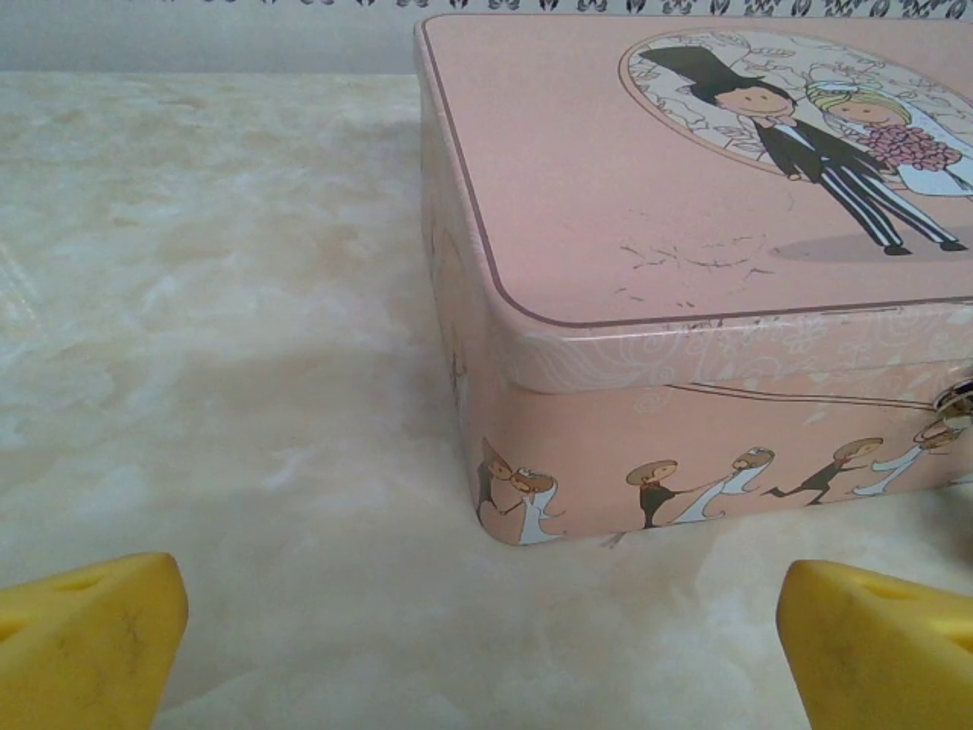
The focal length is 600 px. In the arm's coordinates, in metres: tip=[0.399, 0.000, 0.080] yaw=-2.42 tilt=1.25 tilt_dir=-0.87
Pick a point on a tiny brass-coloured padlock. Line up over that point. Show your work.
Tiny brass-coloured padlock: pixel (953, 403)
Spot straight below the gripper: (457, 716)
Error right in the image: about 0.120 m
Error up in the image: about 0.058 m
Image right, in the arm's axes = (cos(yaw), sin(yaw)) = (cos(-2.42), sin(-2.42)) = (-0.751, -0.661)
Image up, in the arm's axes = (-sin(yaw), cos(yaw)) = (0.661, -0.751)
Move = error right * image right + error up * image up = 0.120 * (-0.751, -0.661) + 0.058 * (0.661, -0.751) = (-0.052, -0.123) m
Target = tip + move = (0.399, 0.000) + (-0.052, -0.123) = (0.347, -0.123) m
Distance to move = sqrt((-0.052)^2 + (-0.123)^2) = 0.134 m
Lined up before the move (within 0.02 m)? 0.134 >= 0.02, so no
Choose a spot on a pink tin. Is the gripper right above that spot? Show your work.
Pink tin: pixel (697, 227)
Spot straight below the gripper: (457, 716)
Error right in the image: about 0.047 m
Error up in the image: about 0.076 m
Image right, in the arm's axes = (cos(yaw), sin(yaw)) = (cos(-2.42), sin(-2.42)) = (-0.751, -0.661)
Image up, in the arm's axes = (-sin(yaw), cos(yaw)) = (0.661, -0.751)
Move = error right * image right + error up * image up = 0.047 * (-0.751, -0.661) + 0.076 * (0.661, -0.751) = (0.015, -0.088) m
Target = tip + move = (0.399, 0.000) + (0.015, -0.088) = (0.414, -0.088) m
Distance to move = sqrt(0.015^2 + (-0.088)^2) = 0.089 m
Lined up (within 0.02 m)? 0.089 >= 0.02, so no
